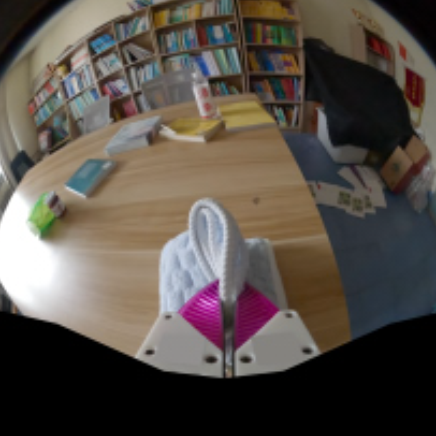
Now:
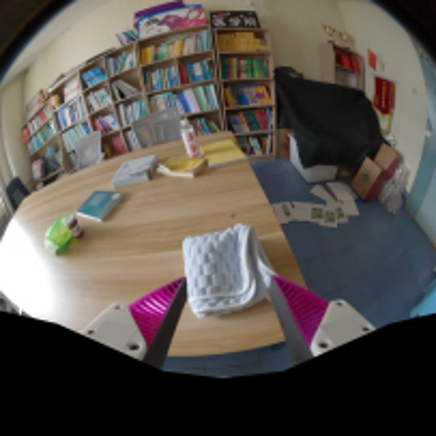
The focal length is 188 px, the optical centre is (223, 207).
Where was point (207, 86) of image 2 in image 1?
[228, 49]
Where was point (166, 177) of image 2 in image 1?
[170, 141]
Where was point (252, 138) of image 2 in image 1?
[277, 107]
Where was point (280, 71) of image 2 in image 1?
[309, 42]
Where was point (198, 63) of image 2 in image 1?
[219, 26]
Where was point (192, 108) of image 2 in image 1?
[211, 71]
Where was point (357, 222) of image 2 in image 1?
[384, 215]
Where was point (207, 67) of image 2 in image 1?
[228, 30]
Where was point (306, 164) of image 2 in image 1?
[335, 142]
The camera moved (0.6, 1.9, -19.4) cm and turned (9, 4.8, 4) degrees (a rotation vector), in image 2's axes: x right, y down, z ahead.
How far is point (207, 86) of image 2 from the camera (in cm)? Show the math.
In image 1: (228, 49)
Lens distortion: too large to triangulate
Depth ≈ 169.6 cm
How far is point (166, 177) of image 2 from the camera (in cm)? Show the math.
In image 1: (170, 141)
Lens distortion: too large to triangulate
Depth ≈ 83.5 cm
